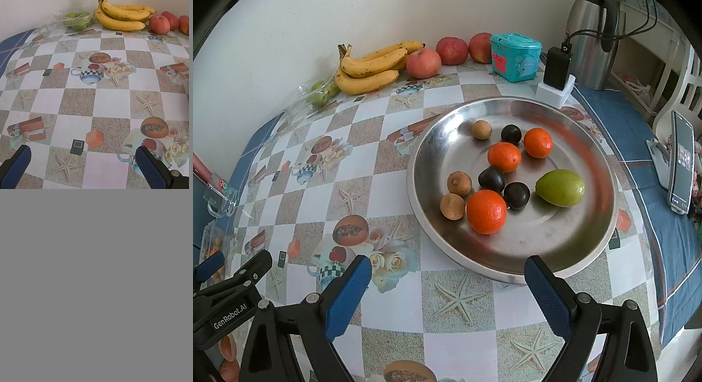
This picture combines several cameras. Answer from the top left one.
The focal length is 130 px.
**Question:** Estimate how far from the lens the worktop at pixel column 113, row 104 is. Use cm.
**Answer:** The camera is 22.8cm from the worktop at pixel column 113, row 104.

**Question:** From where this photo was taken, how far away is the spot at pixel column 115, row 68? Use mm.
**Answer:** 276mm from the camera.

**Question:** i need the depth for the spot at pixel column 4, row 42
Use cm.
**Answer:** Roughly 51.2cm.

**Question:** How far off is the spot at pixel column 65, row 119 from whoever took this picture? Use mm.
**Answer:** That's 221mm.

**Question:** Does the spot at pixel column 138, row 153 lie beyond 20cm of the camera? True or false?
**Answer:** false

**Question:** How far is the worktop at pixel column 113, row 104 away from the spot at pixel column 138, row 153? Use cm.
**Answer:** It's about 13.4cm.

